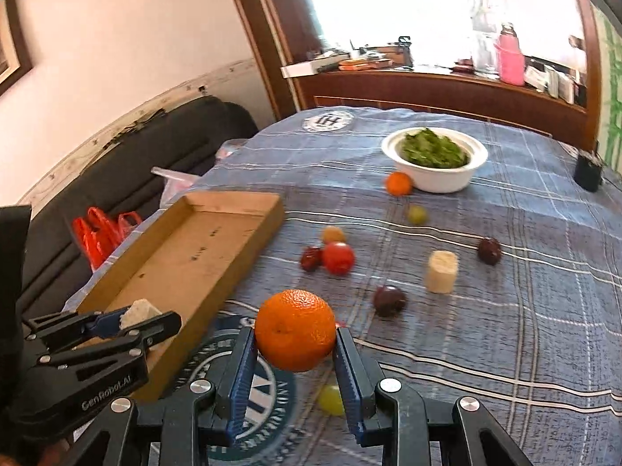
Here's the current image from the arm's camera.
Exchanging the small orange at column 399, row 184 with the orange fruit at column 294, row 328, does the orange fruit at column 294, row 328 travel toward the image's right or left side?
right
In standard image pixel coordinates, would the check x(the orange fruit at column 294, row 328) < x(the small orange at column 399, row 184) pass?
yes
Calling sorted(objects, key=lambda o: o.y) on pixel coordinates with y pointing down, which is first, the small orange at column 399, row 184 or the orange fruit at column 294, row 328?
the small orange
